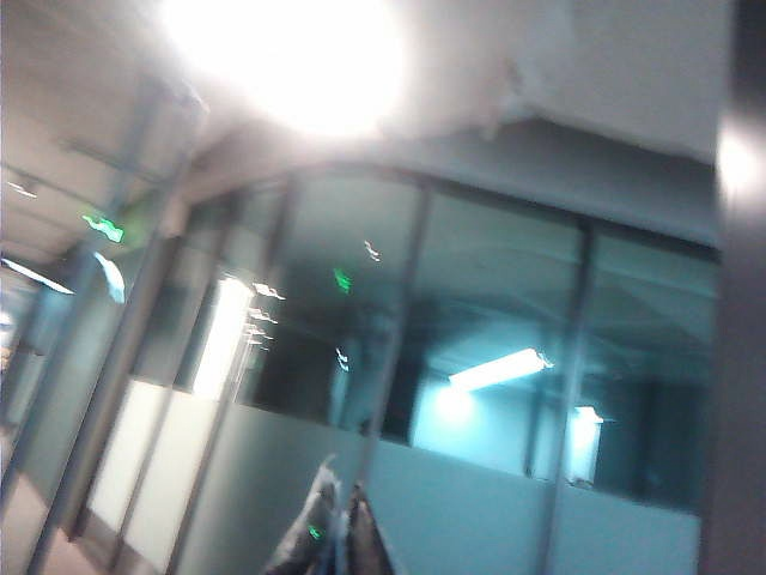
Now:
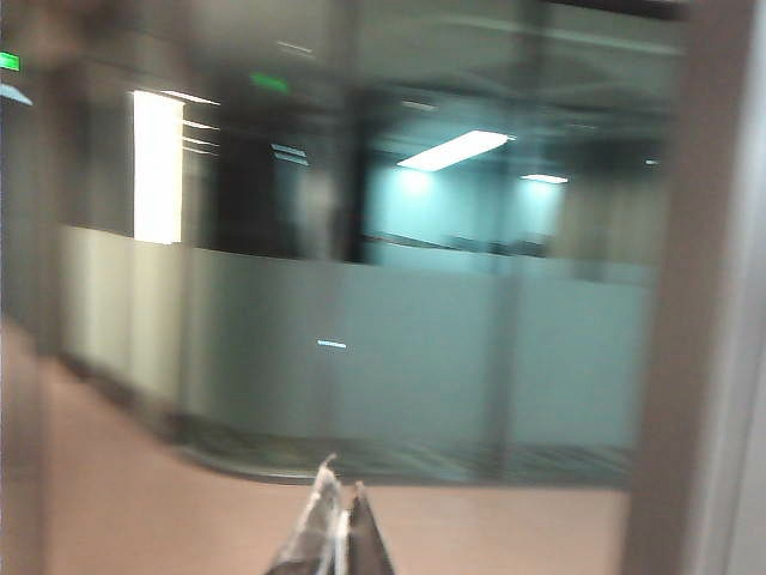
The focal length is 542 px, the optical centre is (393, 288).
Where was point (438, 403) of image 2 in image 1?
out of view
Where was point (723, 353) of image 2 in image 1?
out of view
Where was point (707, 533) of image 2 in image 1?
out of view
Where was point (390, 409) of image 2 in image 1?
out of view
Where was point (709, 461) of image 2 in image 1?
out of view
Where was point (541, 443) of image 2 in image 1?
out of view
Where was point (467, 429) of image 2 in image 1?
out of view
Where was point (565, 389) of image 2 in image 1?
out of view
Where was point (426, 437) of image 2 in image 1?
out of view
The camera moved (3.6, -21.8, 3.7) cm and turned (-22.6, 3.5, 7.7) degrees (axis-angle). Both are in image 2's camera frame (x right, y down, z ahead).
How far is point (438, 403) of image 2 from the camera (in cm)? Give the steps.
In image 1: out of view, so can't triangulate
Estimated depth ~ 233.5 cm
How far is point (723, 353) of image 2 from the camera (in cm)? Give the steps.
In image 1: out of view, so can't triangulate
Estimated depth ~ 43.7 cm
